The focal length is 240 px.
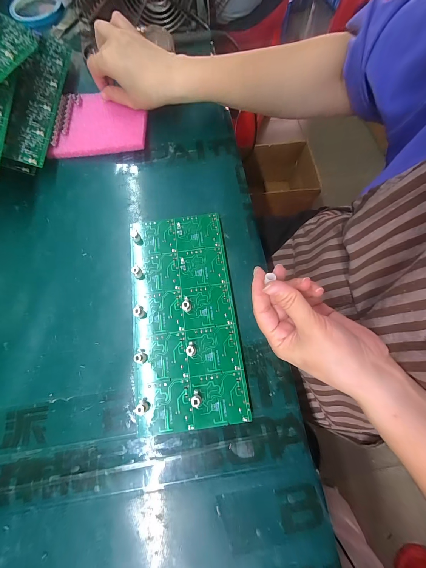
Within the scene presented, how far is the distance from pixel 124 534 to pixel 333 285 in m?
0.327

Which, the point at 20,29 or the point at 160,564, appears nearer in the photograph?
the point at 160,564

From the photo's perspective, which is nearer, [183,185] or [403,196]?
[403,196]

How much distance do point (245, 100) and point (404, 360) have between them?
1.167ft

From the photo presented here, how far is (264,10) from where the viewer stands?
0.820 metres

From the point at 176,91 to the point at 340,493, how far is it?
1.126 metres

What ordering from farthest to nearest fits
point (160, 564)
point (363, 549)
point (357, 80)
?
point (363, 549) → point (357, 80) → point (160, 564)

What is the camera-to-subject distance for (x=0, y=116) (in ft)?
0.935

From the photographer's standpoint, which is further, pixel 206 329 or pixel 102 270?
pixel 102 270

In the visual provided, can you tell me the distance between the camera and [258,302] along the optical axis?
21.6 centimetres

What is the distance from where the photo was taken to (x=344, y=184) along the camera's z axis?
1.261 m

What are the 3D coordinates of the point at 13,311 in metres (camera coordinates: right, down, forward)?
(-0.224, 0.030, 0.269)

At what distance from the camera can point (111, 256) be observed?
0.957 feet

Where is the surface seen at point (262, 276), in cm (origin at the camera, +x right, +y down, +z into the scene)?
(4.3, -0.7, 20.8)

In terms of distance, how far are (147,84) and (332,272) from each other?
33.2 centimetres

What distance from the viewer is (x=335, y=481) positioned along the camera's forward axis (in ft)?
2.587

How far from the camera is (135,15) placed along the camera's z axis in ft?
1.274

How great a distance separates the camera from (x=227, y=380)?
23.4 cm

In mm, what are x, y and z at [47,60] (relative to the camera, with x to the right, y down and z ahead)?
(-243, -329, 352)

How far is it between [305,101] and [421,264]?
258 mm

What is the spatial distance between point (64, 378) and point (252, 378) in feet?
0.630

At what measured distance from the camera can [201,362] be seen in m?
0.240

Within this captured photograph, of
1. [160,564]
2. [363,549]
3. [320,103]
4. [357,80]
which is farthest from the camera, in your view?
[363,549]
